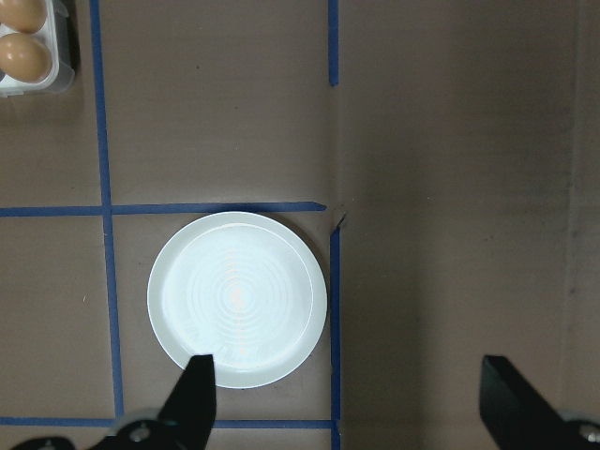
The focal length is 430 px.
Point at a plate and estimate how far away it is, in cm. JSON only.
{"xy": [238, 291], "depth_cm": 45.5}
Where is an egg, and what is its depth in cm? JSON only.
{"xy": [25, 60], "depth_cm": 38.9}
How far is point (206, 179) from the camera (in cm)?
44.8
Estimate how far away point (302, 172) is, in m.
0.443
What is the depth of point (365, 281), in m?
0.452
